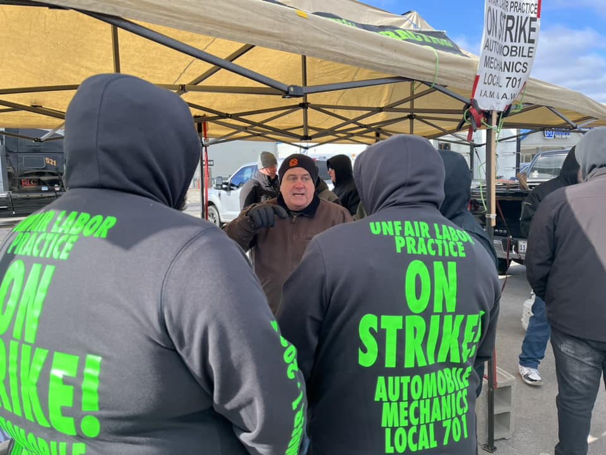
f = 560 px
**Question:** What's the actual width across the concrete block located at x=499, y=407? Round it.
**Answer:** about 0.2 meters

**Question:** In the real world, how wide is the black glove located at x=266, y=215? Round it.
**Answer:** about 0.1 meters

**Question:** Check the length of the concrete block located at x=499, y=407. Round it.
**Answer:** about 0.4 meters

